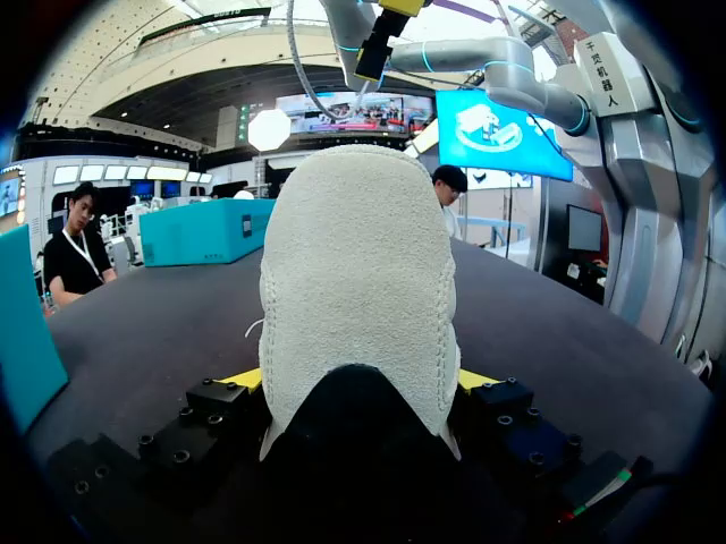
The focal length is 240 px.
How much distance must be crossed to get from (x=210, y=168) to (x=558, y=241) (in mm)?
6899

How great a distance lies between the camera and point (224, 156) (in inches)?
187.93

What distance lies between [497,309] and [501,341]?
0.242ft

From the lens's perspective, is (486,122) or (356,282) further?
(486,122)

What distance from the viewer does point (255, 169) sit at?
4.983m

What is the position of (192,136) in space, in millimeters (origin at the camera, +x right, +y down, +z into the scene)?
(-4423, -3697, 4291)

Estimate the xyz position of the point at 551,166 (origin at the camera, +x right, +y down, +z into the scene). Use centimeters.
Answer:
(130.5, -76.5, 111.8)

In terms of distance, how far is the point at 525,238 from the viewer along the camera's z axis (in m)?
2.195

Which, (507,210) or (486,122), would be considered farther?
(507,210)

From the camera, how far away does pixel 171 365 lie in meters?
0.138

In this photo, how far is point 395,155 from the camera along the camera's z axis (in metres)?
0.072

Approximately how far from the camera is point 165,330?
0.608ft

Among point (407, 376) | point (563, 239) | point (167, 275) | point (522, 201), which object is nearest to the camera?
point (407, 376)

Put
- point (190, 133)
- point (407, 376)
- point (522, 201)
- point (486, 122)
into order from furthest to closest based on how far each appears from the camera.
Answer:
point (190, 133)
point (522, 201)
point (486, 122)
point (407, 376)

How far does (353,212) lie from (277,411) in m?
0.068

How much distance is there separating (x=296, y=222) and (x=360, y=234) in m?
0.020

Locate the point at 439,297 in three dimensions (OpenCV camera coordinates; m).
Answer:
(0.023, 0.006, 0.069)

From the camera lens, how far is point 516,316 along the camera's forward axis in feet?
0.753

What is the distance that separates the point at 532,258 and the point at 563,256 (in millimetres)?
299

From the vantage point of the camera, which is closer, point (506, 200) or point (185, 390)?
point (185, 390)

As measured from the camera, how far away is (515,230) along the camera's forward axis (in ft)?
7.460

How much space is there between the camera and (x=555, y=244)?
4.660 ft

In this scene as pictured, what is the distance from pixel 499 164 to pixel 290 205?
69.10 inches
